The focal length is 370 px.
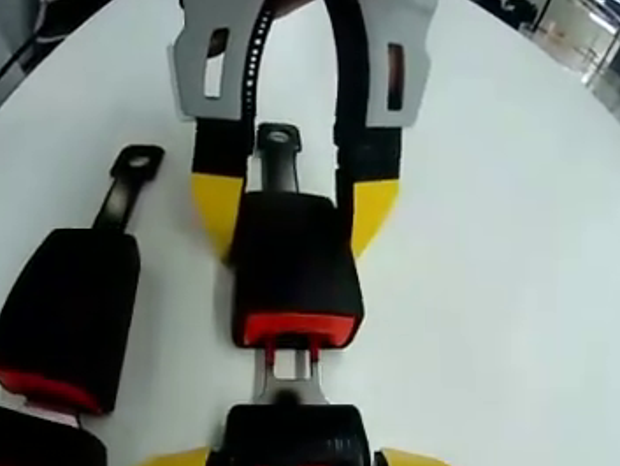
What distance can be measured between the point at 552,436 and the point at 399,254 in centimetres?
13.9

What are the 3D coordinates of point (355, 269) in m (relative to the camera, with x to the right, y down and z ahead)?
(0.019, 0.015, 0.155)

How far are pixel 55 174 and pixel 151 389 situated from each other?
0.506 ft

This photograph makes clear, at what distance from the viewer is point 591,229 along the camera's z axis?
31.2 cm

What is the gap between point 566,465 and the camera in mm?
139

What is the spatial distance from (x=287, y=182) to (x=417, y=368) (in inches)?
4.50

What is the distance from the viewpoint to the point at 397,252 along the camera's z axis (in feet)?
0.684

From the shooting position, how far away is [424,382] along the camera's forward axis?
0.157 meters

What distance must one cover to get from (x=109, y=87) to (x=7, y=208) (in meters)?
0.151

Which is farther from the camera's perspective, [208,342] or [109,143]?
[109,143]

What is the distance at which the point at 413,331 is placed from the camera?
6.88 inches

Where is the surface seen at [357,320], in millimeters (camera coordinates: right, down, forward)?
(19, 33, 140)

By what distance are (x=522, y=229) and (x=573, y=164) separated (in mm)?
234

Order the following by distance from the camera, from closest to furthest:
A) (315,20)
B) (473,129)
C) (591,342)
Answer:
(591,342), (473,129), (315,20)

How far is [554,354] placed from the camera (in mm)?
188

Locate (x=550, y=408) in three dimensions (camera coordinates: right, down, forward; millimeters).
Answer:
(140, 91, 162)

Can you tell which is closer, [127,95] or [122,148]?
[122,148]

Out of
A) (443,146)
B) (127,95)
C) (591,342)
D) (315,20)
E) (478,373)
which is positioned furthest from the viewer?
(315,20)

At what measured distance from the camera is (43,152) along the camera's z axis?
20.4cm

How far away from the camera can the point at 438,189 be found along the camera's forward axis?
0.864 ft

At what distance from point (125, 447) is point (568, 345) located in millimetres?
258

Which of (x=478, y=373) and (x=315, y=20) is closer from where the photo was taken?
(x=478, y=373)

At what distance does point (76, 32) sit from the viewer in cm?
35.6
